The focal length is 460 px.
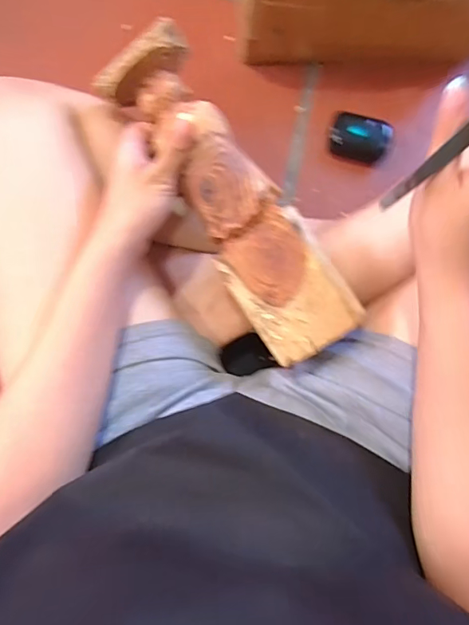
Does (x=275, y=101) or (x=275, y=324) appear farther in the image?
(x=275, y=101)

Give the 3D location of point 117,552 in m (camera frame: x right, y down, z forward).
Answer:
(-0.060, 0.124, 0.235)

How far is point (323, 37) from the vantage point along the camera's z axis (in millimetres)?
556

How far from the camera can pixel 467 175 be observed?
11.60 inches

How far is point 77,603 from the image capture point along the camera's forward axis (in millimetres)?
200

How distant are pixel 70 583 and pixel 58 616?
0.018m

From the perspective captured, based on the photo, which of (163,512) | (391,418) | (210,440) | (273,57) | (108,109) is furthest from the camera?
(273,57)

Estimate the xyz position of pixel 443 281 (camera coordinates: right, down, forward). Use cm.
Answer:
(14.2, -2.1, 31.0)

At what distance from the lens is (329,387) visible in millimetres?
399

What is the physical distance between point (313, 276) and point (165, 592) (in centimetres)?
24.9

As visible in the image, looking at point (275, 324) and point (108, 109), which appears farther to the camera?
point (108, 109)

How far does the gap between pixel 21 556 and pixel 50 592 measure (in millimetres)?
35

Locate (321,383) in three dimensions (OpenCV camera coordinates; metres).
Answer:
(0.078, 0.064, 0.406)

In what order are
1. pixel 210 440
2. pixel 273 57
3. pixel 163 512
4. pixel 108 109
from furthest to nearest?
pixel 273 57, pixel 108 109, pixel 210 440, pixel 163 512

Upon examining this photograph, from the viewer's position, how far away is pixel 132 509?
0.264 metres

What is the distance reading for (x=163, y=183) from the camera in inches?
14.85

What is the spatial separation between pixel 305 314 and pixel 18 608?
0.884 ft

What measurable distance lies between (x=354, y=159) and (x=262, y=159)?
121mm

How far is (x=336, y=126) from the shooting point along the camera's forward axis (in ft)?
1.934

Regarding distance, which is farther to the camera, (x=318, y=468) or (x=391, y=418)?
(x=391, y=418)

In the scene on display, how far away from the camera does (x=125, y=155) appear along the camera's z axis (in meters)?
0.383

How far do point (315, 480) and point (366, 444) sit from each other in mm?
90

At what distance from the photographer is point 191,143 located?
37.0cm
